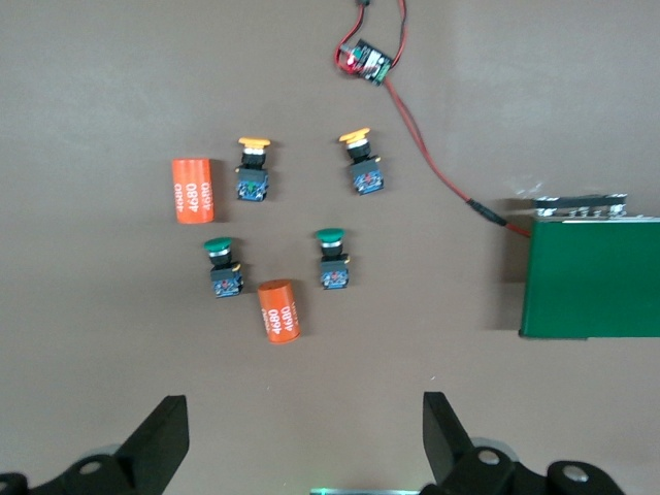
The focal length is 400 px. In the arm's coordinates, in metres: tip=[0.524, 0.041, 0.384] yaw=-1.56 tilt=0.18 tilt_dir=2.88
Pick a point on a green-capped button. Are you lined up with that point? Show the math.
Green-capped button: pixel (328, 234)
Spot straight below the gripper: (339, 221)
Offset right in the image ≈ -0.014 m
Offset up in the image ≈ -0.012 m
Image right, in the arm's axes = (cos(yaw), sin(yaw)) = (cos(-1.56), sin(-1.56)) = (0.011, -1.000)
Image up, in the arm's axes = (-sin(yaw), cos(yaw)) = (1.000, 0.011)
Move = offset right × image right + offset up × image up = -0.014 × (0.011, -1.000) + (-0.012) × (1.000, 0.011) = (-0.012, 0.014) m
Target = tip + move = (0.524, 0.041) + (-0.012, 0.014) = (0.512, 0.055) m
Length of the move = √((-0.012)² + 0.014²) = 0.018 m
Lined up (within 0.02 m)? 0.018 < 0.02, so yes
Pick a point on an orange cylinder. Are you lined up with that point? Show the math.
Orange cylinder: pixel (193, 193)
Spot straight below the gripper: (339, 221)
Offset right in the image ≈ -0.182 m
Offset up in the image ≈ 0.047 m
Image right, in the arm's axes = (cos(yaw), sin(yaw)) = (cos(-1.56), sin(-1.56)) = (0.011, -1.000)
Image up, in the arm's axes = (-sin(yaw), cos(yaw)) = (1.000, 0.011)
Move = offset right × image right + offset up × image up = -0.182 × (0.011, -1.000) + 0.047 × (1.000, 0.011) = (0.045, 0.183) m
Target = tip + move = (0.524, 0.041) + (0.045, 0.183) = (0.569, 0.224) m
Length of the move = √(0.045² + 0.183²) = 0.188 m
Lined up (within 0.02 m)? 0.188 ≥ 0.02, so no
